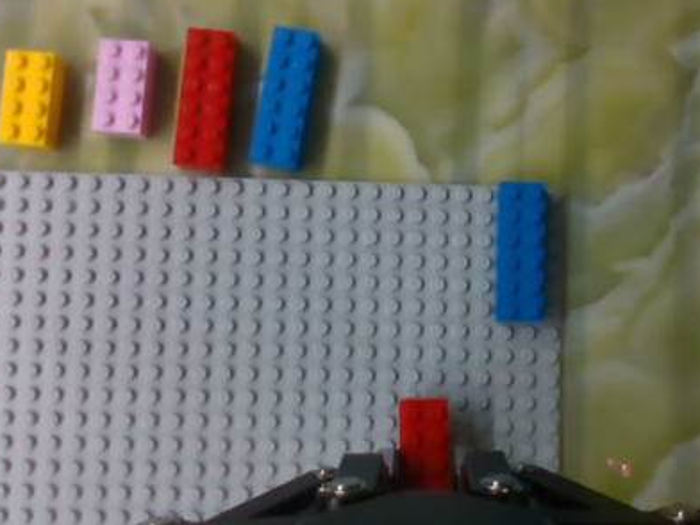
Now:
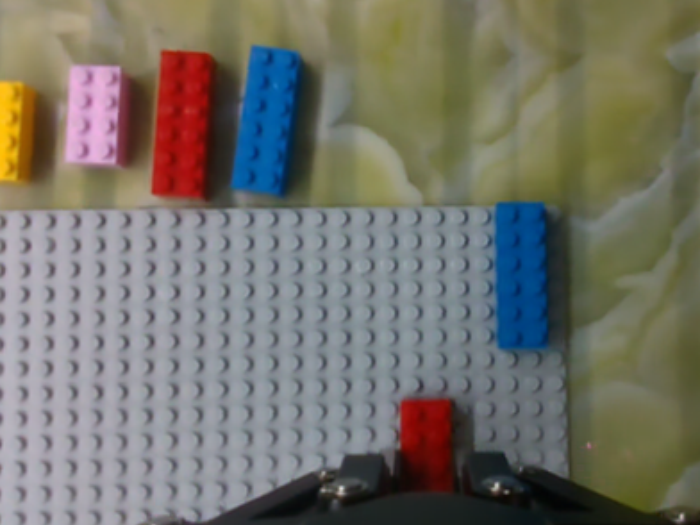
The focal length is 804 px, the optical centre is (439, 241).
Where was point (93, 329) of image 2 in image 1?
[109, 287]
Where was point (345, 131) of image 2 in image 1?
[360, 112]
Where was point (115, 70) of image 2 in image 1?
[143, 44]
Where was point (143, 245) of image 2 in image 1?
[160, 209]
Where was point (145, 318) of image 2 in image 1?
[159, 279]
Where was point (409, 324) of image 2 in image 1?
[412, 294]
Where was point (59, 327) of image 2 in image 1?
[76, 284]
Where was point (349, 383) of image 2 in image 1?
[351, 348]
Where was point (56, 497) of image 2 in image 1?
[67, 448]
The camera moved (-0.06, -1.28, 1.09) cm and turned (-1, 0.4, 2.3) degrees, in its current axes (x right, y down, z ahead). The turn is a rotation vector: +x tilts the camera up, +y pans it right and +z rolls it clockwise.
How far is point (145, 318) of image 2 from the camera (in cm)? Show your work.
Same point in image 1: (159, 279)
Lens distortion: small
Corrected for the turn = (159, 279) rotated by (1, -0.4, -2.3) degrees = (154, 276)
Parallax in y = 276 − 318 = -42 px
Pixels from centre = 276 − 241 = 35 px
Depth = (focal length × move down − pixels from centre × move ahead) / parallax = (804 × (-1.28) − 35 × 1.09) / (-42) = (-1029.12 − 38.15) / (-42) = -1067.27 / (-42) = 25.4 cm
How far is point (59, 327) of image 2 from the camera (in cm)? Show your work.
Same point in image 1: (76, 284)
Lens distortion: small
Corrected for the turn = (76, 284) rotated by (1, -0.4, -2.3) degrees = (71, 285)
Parallax in y = 285 − 327 = -42 px
Pixels from centre = 285 − 241 = 44 px
Depth = (focal length × move down − pixels from centre × move ahead) / parallax = (804 × (-1.28) − 44 × 1.09) / (-42) = (-1029.12 − 47.96) / (-42) = -1077.08 / (-42) = 25.6 cm
